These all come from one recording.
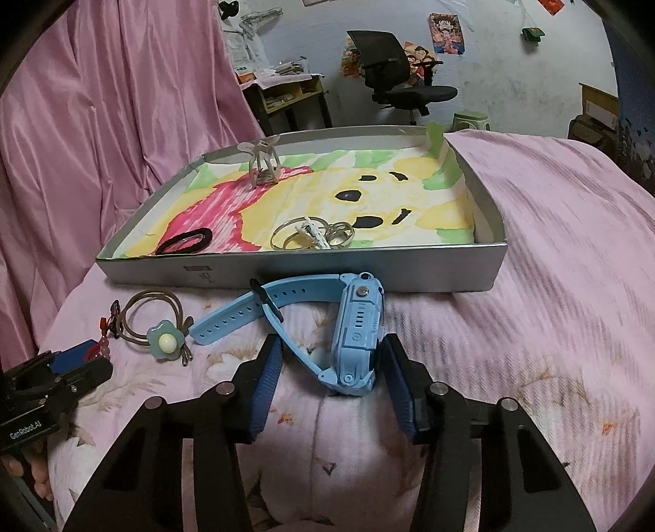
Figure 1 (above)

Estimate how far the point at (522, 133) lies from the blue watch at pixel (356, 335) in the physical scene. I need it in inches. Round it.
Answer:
94 inches
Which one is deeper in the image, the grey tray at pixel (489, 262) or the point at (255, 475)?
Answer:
the grey tray at pixel (489, 262)
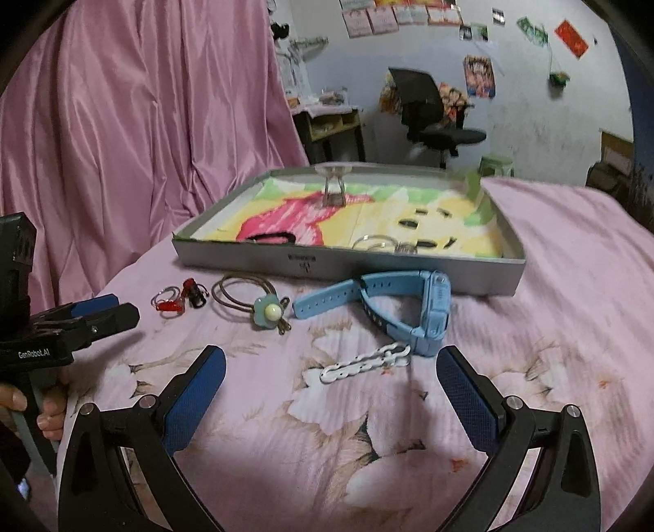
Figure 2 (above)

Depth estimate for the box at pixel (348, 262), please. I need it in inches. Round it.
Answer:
7 inches
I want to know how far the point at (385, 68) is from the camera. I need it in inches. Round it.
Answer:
57 inches
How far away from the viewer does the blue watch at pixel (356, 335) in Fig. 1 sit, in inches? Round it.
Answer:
4 inches
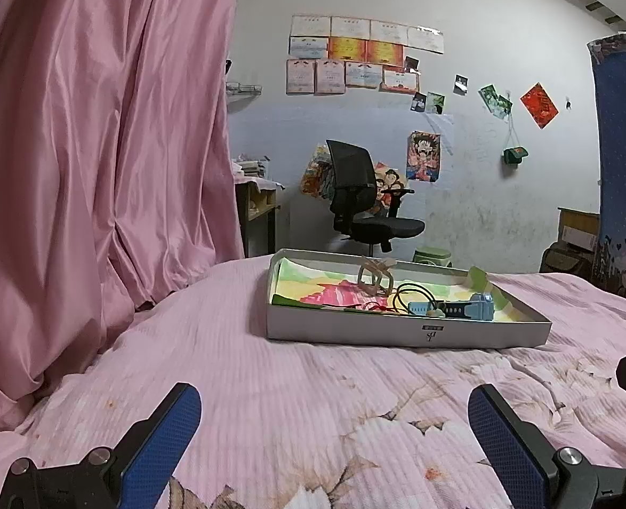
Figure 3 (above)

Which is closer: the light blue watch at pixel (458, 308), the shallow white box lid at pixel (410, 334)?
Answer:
the shallow white box lid
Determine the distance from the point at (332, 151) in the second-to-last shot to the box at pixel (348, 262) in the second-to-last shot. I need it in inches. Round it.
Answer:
84 inches
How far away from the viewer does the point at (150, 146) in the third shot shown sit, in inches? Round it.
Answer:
36 inches
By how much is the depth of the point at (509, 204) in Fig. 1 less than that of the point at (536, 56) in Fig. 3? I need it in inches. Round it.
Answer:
73 inches
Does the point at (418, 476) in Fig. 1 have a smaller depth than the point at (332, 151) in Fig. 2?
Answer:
yes
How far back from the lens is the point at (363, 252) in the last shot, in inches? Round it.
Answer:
91 inches
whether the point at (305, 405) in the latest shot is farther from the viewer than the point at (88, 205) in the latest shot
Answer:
no
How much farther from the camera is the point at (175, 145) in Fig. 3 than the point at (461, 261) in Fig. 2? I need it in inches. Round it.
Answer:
34 inches
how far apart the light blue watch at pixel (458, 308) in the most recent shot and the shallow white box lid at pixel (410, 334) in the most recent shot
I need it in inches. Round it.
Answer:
4 inches
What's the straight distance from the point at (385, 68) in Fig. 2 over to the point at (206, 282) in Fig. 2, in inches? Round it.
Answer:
84 inches
